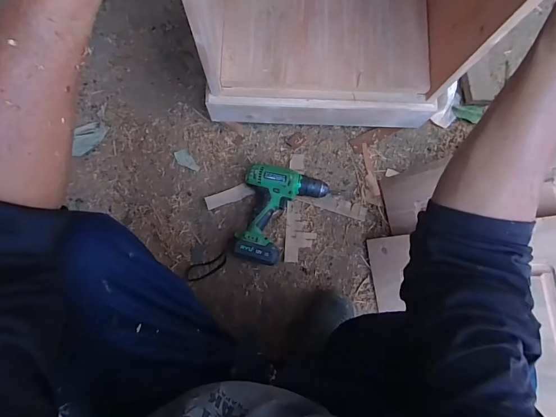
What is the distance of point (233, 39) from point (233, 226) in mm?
388

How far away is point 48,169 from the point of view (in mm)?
250

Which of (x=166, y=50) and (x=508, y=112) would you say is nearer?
(x=508, y=112)

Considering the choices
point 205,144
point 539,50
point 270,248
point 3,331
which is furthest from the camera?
point 205,144

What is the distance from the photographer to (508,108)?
0.295 metres

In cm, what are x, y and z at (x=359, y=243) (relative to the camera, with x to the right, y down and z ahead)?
(18.3, 7.9, 75.7)

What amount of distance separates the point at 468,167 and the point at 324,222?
0.458 meters

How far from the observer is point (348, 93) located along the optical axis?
26.74 inches

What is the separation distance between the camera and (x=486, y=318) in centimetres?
27.4

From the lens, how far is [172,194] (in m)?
0.764

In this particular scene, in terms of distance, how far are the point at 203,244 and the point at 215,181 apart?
0.148 m

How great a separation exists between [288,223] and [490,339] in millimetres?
521

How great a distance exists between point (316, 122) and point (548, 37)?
499 millimetres

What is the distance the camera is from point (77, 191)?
76.5cm

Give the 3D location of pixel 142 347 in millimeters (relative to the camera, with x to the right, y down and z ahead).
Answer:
(-156, 160, 387)

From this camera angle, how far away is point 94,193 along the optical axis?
0.766 meters

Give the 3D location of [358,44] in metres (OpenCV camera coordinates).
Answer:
(0.165, -0.336, 0.685)

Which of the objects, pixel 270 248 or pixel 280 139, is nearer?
pixel 270 248

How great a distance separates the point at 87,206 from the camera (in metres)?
0.763

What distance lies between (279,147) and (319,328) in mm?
414

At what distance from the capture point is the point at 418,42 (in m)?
0.686

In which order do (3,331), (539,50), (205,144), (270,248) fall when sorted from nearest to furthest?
(3,331) < (539,50) < (270,248) < (205,144)

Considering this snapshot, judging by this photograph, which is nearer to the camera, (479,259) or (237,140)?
(479,259)
